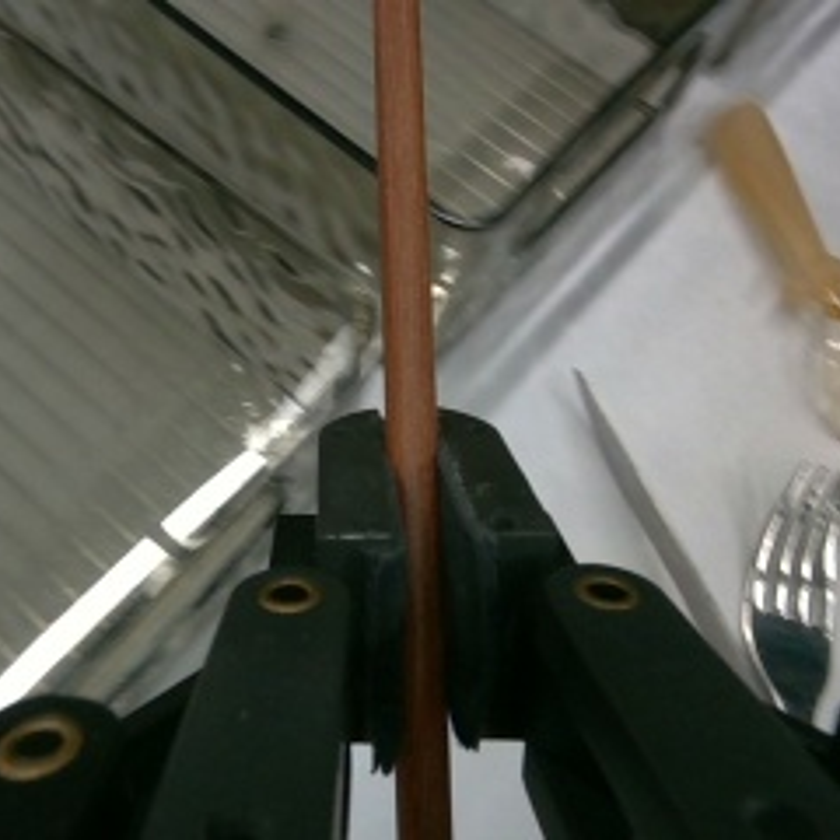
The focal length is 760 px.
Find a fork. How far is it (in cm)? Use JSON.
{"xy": [796, 565], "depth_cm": 21.5}
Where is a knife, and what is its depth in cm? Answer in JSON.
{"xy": [663, 533], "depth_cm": 21.4}
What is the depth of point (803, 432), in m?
0.232
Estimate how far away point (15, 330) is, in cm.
22.4
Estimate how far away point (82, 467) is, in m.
0.209
